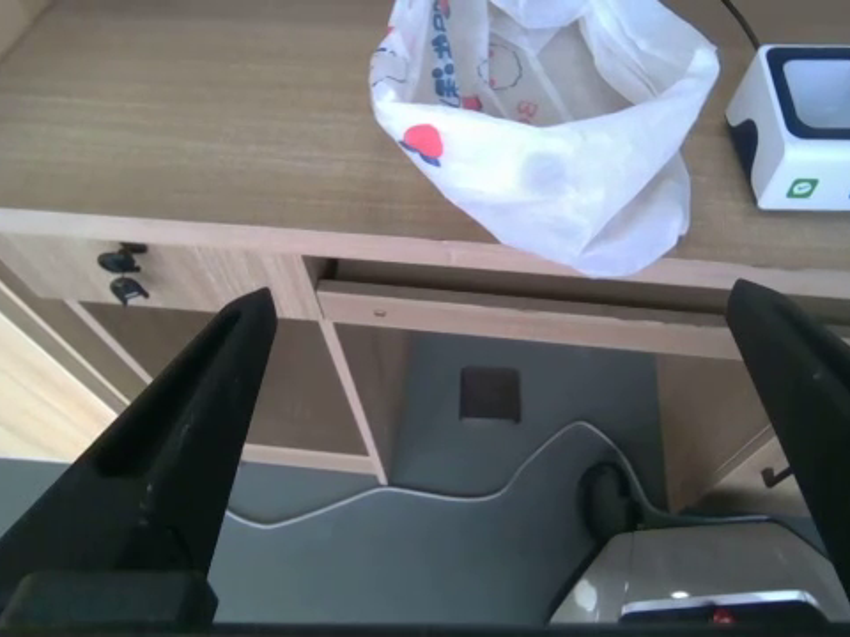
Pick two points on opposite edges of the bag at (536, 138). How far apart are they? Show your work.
Real size ≈ 19.7 cm
Endpoints: (392, 138), (684, 138)
Apparent size = 684 − 392 = 292 px
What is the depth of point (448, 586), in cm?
96.9
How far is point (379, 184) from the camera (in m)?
0.462
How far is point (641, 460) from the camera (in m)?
1.081
